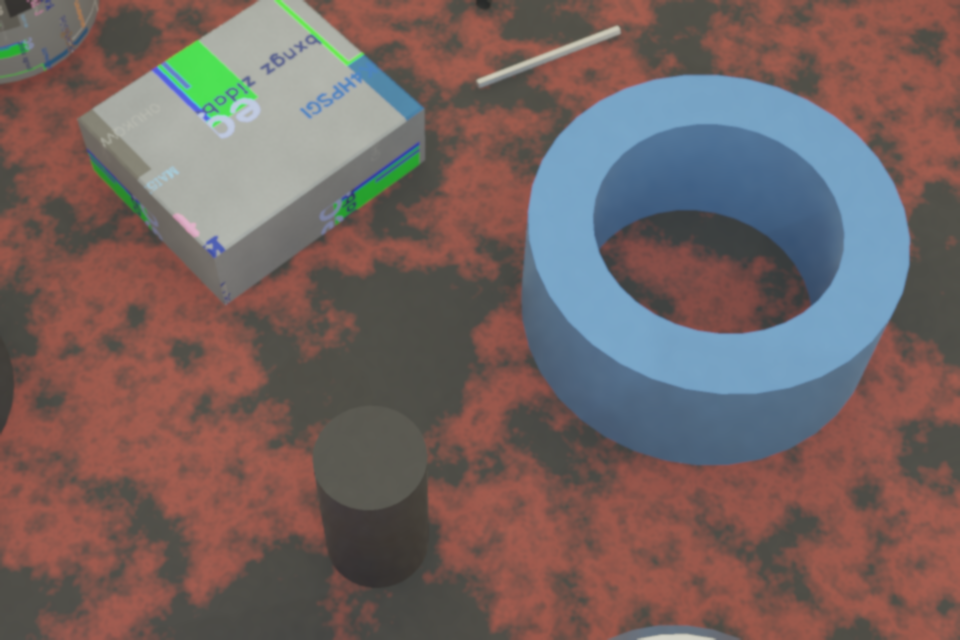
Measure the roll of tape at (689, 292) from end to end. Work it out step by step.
Physical size: about 12.4 cm
Opposite edges: (617, 442), (787, 92)
Size in pixels = sqrt((787 - 617)^2 + (442 - 92)^2) = 389 px
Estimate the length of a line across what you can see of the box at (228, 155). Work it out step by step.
Physical size: about 9.2 cm
Opposite edges: (142, 218), (365, 56)
Size in pixels = sqrt((365 - 142)^2 + (218 - 56)^2) = 276 px
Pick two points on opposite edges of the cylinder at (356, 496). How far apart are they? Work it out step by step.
Physical size: about 3.0 cm
Opposite edges: (318, 498), (427, 495)
Size in pixels = sqrt((427 - 318)^2 + (498 - 495)^2) = 109 px
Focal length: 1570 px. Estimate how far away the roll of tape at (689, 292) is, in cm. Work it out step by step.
Depth = focal length * physical size / size in pixels = 1570 * 12.4 / 389 = 50.0 cm
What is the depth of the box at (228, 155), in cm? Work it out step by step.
Depth = focal length * physical size / size in pixels = 1570 * 9.2 / 276 = 52.3 cm
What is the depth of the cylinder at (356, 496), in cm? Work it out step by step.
Depth = focal length * physical size / size in pixels = 1570 * 3.0 / 109 = 43.2 cm
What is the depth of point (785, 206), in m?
0.511
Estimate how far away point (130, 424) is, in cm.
49.0
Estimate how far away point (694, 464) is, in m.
0.487
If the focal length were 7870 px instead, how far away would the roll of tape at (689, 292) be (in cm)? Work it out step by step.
Depth = focal length * physical size / size in pixels = 7870 * 12.4 / 389 = 250.9 cm
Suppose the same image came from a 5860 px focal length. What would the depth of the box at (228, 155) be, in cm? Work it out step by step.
Depth = focal length * physical size / size in pixels = 5860 * 9.2 / 276 = 195.3 cm
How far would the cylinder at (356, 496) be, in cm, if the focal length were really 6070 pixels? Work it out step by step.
Depth = focal length * physical size / size in pixels = 6070 * 3.0 / 109 = 167.1 cm
